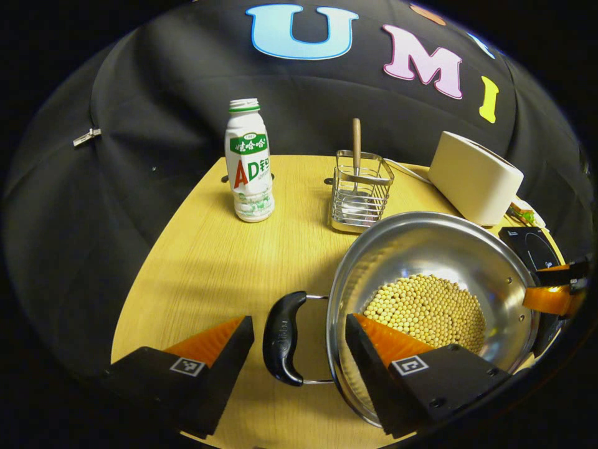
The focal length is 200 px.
Q1. how much farther is the point at [152, 145] compared to the point at [407, 327]
[A] 17 cm
[B] 28 cm
[C] 45 cm
A1. B

Q2. Given the point at [350, 124] and the point at [149, 297], return the one closer to the camera.
[A] the point at [149, 297]
[B] the point at [350, 124]
A2. A

Q3. Measure the point at [407, 327] to the point at [359, 331], straight line.
[A] 16 cm
[B] 10 cm
[C] 26 cm
[D] 42 cm
A3. B

Q4. Estimate depth: the point at [382, 370].
[A] 10 cm
[B] 16 cm
[C] 6 cm
A4. C

Q5. Tell me if the point at [422, 227] is nearer to the camera than 10 cm.
[A] Yes
[B] No
A5. B

Q6. Is the point at [359, 331] at less than 6 cm from the camera?
[A] No
[B] Yes
A6. A

